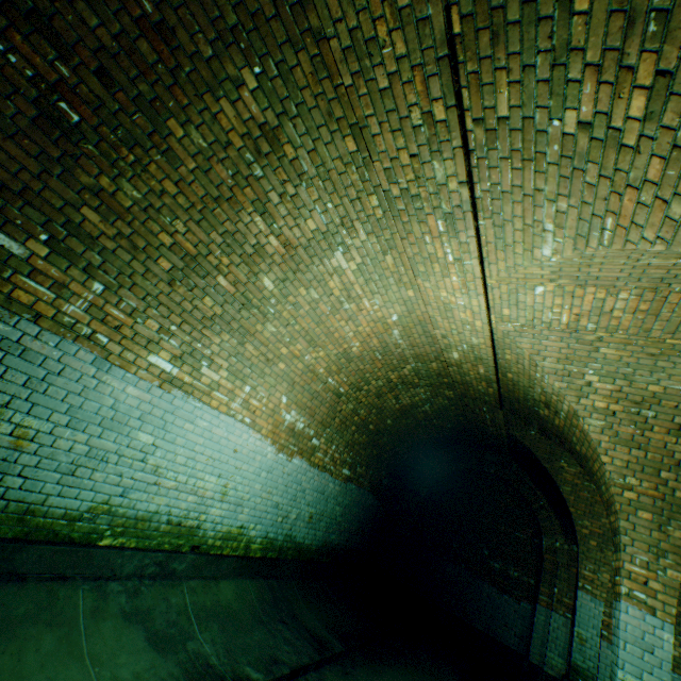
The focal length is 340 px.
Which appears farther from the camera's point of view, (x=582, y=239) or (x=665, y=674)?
(x=665, y=674)

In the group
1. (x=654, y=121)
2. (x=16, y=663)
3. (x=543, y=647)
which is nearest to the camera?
(x=654, y=121)

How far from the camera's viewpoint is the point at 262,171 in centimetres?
331

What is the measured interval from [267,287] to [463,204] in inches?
94.4

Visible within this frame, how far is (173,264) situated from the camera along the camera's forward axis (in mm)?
3463

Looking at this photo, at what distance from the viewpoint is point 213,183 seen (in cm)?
325

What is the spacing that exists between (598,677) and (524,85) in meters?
10.4

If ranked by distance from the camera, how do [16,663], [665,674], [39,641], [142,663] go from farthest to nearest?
[665,674] → [142,663] → [39,641] → [16,663]

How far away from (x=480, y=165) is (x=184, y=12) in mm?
2458

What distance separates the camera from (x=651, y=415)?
421 centimetres

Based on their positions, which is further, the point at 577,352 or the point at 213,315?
the point at 577,352

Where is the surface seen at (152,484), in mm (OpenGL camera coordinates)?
(-2089, -1604, -3787)

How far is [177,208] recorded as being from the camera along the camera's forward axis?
324 centimetres

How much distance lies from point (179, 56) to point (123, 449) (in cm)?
352

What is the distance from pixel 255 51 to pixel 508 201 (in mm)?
2354

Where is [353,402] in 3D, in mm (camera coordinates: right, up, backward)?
(263, -1229, -6723)

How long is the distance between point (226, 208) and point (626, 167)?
3.21m

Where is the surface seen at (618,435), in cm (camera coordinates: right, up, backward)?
(364, -125, -446)

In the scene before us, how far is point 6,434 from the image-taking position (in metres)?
2.71

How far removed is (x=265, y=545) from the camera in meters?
5.55

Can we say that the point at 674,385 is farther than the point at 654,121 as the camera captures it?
Yes

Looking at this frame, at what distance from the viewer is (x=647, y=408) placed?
4.21 m

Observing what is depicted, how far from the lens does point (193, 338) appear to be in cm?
387
